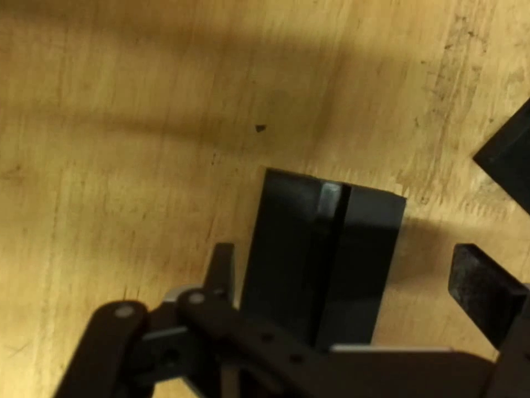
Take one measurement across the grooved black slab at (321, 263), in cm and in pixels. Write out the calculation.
Actual size: about 6.2 cm
Edge pixels: (250, 248), (386, 277)
Size in the image = sqrt((386 - 250)^2 + (277 - 248)^2) = 139 px
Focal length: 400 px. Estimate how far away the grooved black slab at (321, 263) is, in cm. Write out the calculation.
Distance = focal length * actual size / size in the image = 400 * 6.2 / 139 = 17.8 cm
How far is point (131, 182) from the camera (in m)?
0.187
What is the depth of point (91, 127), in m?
0.183
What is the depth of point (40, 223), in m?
0.189
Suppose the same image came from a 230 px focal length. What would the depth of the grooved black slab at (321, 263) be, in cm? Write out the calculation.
Distance = focal length * actual size / size in the image = 230 * 6.2 / 139 = 10.3 cm
